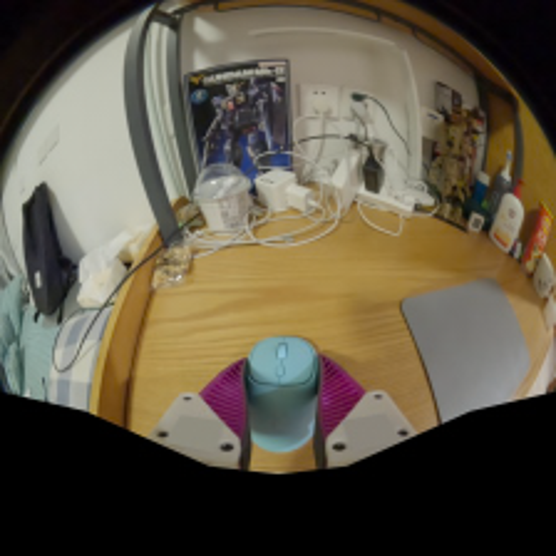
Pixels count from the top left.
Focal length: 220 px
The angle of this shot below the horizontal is 47°.
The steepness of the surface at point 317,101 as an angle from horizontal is 87°.
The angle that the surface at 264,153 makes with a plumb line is 1°.
